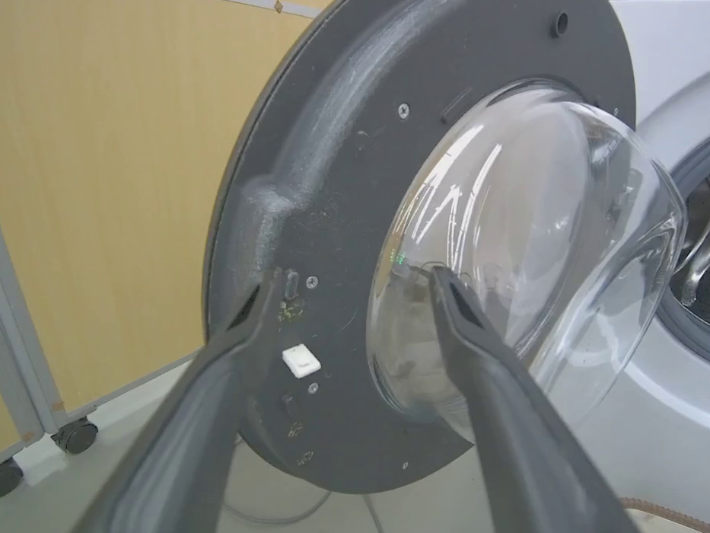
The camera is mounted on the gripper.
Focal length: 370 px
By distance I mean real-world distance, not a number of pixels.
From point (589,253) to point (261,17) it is 72 centimetres.
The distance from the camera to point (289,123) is 20 centimetres.
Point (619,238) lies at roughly 27 centimetres from the camera.
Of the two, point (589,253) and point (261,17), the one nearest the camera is point (589,253).
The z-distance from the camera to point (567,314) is 27 centimetres.
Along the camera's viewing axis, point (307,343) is 23 centimetres out.
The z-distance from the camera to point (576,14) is 25 centimetres.
